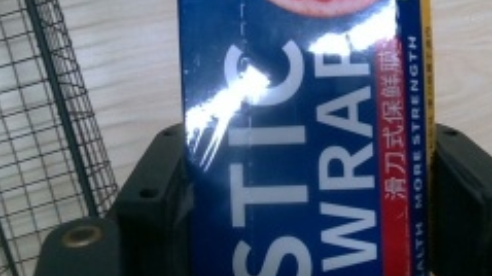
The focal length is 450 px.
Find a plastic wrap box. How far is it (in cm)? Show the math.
Location: (303, 149)
Edges: (186, 129), (433, 122)
Span in pixels = sqrt((433 - 186)^2 + (129 - 122)^2) = 247 px
Physical span ≈ 4.7 cm
Distance from the camera = focal length * physical span / span in pixels = 450 * 4.7 / 247 = 8.6 cm
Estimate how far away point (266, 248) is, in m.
0.083
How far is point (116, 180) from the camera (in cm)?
28.1
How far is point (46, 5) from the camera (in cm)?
26.9
